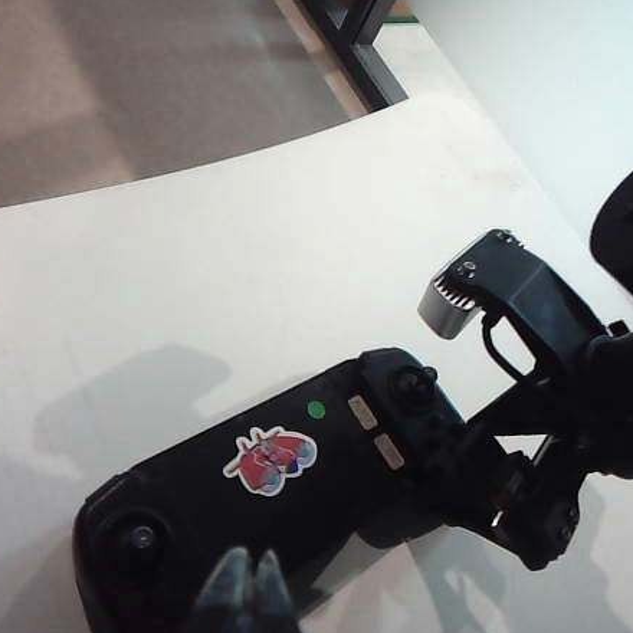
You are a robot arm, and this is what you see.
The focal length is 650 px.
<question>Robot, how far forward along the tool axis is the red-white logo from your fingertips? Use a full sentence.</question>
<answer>The axial distance from the jaws to the red-white logo is 19.1 centimeters.</answer>
